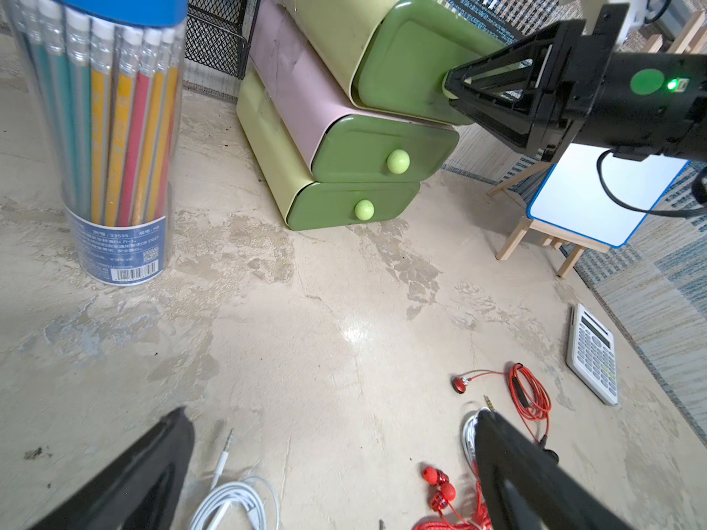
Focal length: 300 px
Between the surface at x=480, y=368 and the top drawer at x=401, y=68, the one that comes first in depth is the top drawer at x=401, y=68.
